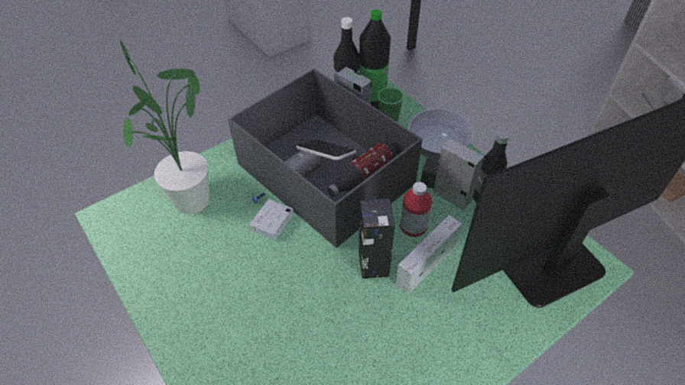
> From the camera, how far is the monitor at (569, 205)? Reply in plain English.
Roughly 1.07 meters.
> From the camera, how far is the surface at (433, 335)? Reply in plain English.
Roughly 1.17 meters.
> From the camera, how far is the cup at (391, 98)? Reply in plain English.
Roughly 1.57 meters.
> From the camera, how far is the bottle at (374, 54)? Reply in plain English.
Roughly 1.49 meters.
